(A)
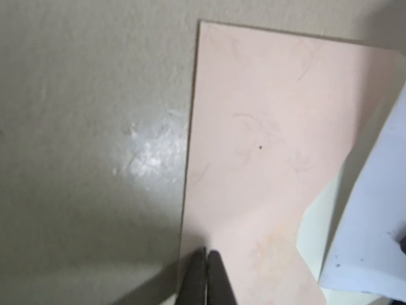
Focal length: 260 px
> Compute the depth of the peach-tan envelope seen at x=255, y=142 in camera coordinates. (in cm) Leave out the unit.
9.2
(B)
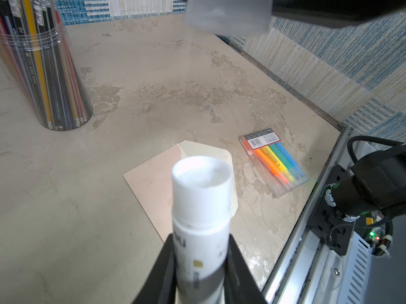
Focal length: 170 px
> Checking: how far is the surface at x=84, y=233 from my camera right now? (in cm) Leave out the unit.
22.7
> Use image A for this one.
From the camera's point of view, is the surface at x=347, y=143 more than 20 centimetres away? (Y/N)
N
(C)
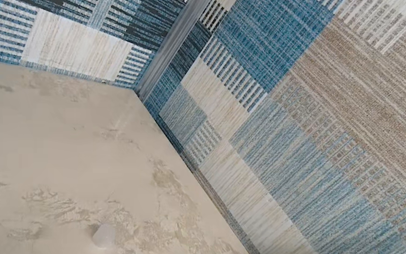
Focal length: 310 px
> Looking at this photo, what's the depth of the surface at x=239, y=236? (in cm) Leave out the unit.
76.0
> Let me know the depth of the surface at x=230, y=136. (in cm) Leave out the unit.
79.3
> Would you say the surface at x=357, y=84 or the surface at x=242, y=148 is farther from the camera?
surface at x=242, y=148
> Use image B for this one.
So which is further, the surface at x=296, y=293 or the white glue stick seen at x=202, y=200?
surface at x=296, y=293
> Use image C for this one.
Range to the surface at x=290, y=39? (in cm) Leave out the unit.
72.6
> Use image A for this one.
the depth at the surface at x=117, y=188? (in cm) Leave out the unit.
7.3
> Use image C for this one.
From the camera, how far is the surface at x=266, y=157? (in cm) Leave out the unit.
73.9
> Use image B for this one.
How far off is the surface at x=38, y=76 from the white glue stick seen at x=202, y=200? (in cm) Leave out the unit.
28.7
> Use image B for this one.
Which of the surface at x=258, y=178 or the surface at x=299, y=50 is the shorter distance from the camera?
surface at x=258, y=178
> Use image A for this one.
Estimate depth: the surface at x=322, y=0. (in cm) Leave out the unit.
8.7
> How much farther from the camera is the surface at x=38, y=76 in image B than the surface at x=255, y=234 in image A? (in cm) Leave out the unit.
10.6
